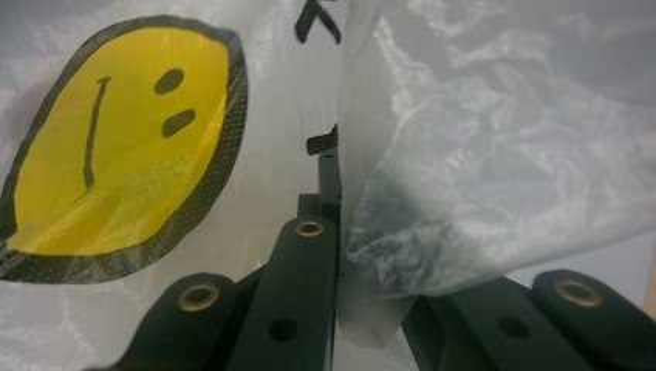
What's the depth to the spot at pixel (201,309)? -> ~5.7 centimetres.
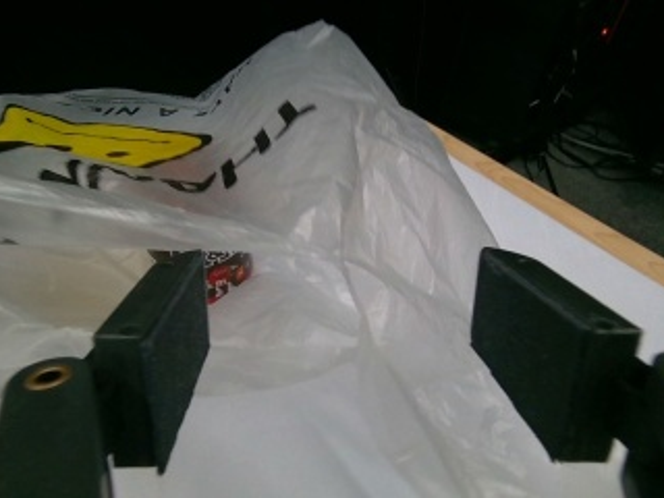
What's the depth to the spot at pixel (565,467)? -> ~23.3 centimetres.
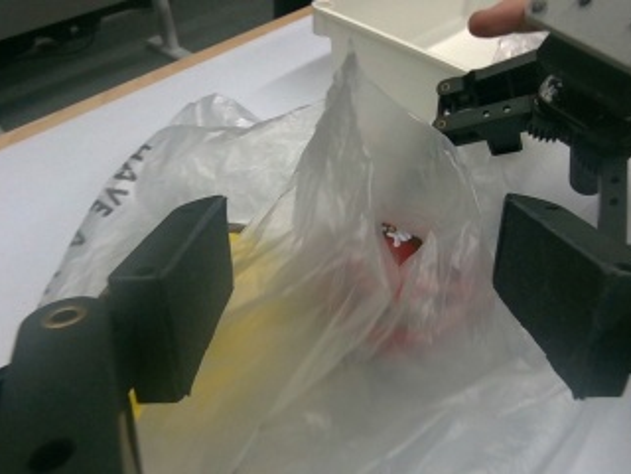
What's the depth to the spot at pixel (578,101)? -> ~19.0 centimetres.
